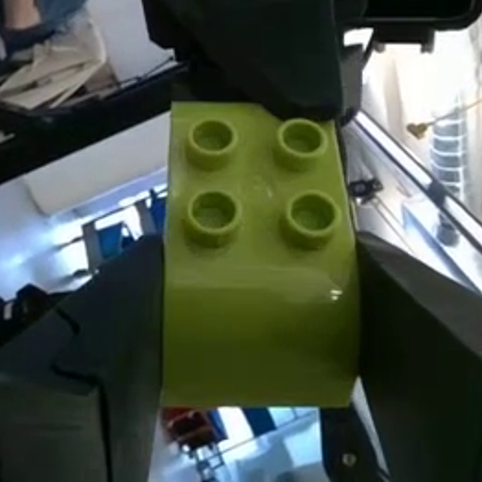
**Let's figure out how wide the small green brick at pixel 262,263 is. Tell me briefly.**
About 3.1 cm, judging by the image.

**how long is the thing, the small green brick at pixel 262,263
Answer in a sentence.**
That's around 5.3 cm.

